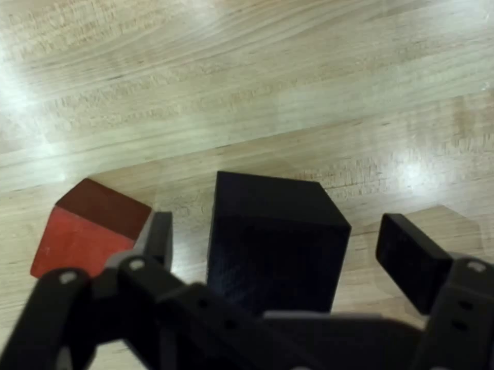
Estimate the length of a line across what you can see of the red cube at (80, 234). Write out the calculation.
True size ≈ 4.7 cm
Endpoints: (46, 222), (125, 251)
Size in the image = sqrt((125 - 46)^2 + (251 - 222)^2) = 84 px
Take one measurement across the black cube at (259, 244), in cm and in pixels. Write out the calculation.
True size ≈ 6.6 cm
Endpoints: (209, 239), (344, 254)
Size in the image = sqrt((344 - 209)^2 + (254 - 239)^2) = 136 px
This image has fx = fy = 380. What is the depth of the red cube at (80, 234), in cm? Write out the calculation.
Depth = focal length * true size / size in the image = 380 * 4.7 / 84 = 21.3 cm
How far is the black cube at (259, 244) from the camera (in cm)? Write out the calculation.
Depth = focal length * true size / size in the image = 380 * 6.6 / 136 = 18.4 cm
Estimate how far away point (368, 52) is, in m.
0.217
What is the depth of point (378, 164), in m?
0.237
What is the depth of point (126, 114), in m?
0.239
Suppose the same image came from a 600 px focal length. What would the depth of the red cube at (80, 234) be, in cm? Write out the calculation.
Depth = focal length * true size / size in the image = 600 * 4.7 / 84 = 33.6 cm
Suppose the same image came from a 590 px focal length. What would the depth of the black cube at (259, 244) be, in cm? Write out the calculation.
Depth = focal length * true size / size in the image = 590 * 6.6 / 136 = 28.6 cm
